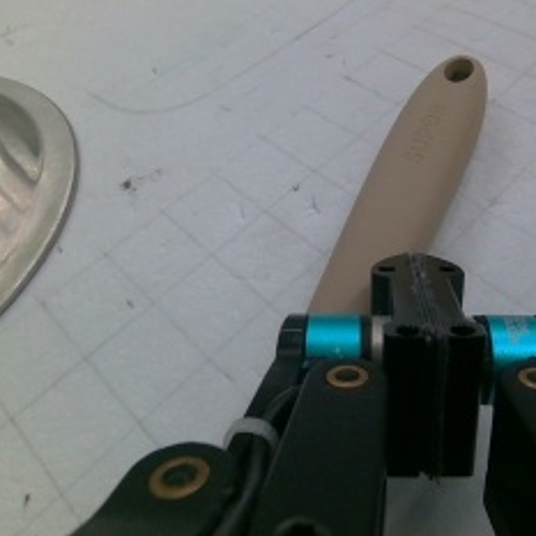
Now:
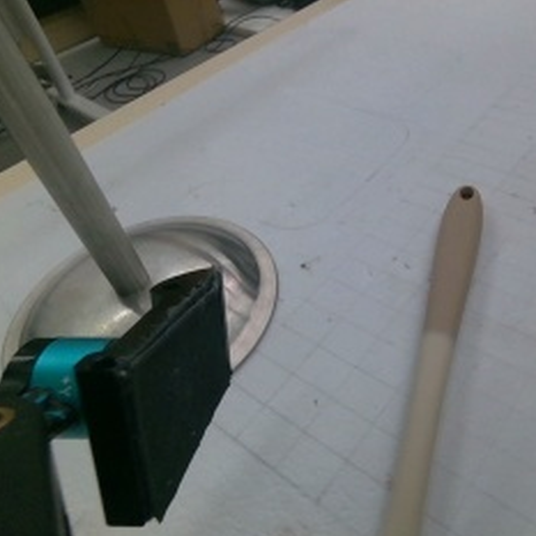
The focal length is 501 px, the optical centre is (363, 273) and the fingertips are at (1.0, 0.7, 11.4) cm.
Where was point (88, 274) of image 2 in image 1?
out of view
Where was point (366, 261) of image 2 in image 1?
[244, 186]
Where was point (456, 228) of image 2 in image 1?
[423, 135]
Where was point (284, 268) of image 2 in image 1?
[90, 185]
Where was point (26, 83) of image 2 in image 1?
out of view
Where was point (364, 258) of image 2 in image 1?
[242, 181]
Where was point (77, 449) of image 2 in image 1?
out of view
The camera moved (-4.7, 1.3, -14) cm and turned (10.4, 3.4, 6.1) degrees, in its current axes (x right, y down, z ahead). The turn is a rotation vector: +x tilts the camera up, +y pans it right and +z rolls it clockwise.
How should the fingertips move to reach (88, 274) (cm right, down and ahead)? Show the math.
Same point in image 1: out of view, so can't triangulate
Estimated depth ≈ 28.5 cm
Right of the camera ≈ -15.8 cm
Down from the camera ≈ 0.1 cm
From the fingertips = (right, down, depth) − fingertips = (-15.8, 0.1, 28.5) − (1.0, 0.7, 11.4) = (-16.8, -0.6, 17.1) cm
Would the fingertips close on that exact spot? no
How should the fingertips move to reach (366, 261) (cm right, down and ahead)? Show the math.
Same point in image 1: (244, 186)
Lens distortion: small
Corrected for the turn = (244, 186) rotated by (-10.4, -3.4, -6.1) degrees = (210, 292)
Shift in x = 210 − 366 = -156 px
Pixels from centre = 210 − 363 = -153 px
Depth = (focal length × move right − pixels from centre × move ahead) / shift = (501 × (-4.7) − (-153) × (-14)) / (-156) = (-2354.7 − 2142) / (-156) = -4496.7 / (-156) = 28.8 cm
Right of the camera = (x − centre x) × depth / focal length = (366 − 363) × 28.8 / 501 = 0.2 cm
Down from the camera = (y − centre y) × depth / focal length = (261 − 273) × 28.8 / 501 = -0.7 cm
From the fingertips = (right, down, depth) − fingertips = (0.2, -0.7, 28.8) − (1.0, 0.7, 11.4) = (-0.8, -1.4, 17.4) cm
Would the fingertips close on that exact spot? no
